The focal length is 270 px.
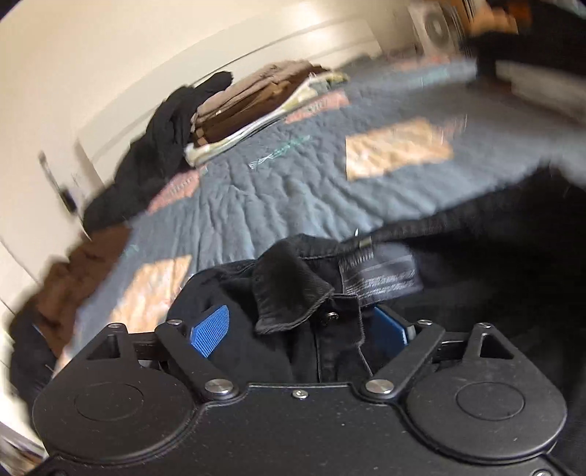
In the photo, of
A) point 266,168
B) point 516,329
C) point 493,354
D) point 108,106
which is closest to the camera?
point 493,354

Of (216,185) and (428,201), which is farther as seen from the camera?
(216,185)

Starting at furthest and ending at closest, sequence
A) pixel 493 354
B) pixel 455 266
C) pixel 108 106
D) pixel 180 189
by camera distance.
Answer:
1. pixel 108 106
2. pixel 180 189
3. pixel 455 266
4. pixel 493 354

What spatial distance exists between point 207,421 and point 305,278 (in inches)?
6.95

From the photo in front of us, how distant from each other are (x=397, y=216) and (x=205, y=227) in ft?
1.230

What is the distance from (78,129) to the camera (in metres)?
1.008

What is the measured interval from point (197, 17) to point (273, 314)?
1.479m

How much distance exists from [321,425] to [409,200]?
33.2 cm

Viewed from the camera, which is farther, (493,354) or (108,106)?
(108,106)

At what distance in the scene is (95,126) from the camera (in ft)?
3.322

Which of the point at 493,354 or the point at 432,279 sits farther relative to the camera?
the point at 432,279

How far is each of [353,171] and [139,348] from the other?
428 mm

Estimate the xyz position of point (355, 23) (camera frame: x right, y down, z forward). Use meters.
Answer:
(0.299, -1.212, 1.144)

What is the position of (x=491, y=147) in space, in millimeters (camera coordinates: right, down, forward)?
(299, -150, 338)

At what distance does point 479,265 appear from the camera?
8.51 inches

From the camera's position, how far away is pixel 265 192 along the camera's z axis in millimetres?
528

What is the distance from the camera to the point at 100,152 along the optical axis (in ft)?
3.552

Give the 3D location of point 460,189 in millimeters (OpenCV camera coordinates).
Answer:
(206, -69, 310)

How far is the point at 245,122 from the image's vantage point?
0.895 metres

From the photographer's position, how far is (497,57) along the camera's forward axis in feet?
1.335

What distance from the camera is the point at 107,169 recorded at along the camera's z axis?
1.134 meters

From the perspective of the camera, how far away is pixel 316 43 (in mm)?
1155

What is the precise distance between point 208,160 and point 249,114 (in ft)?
0.723
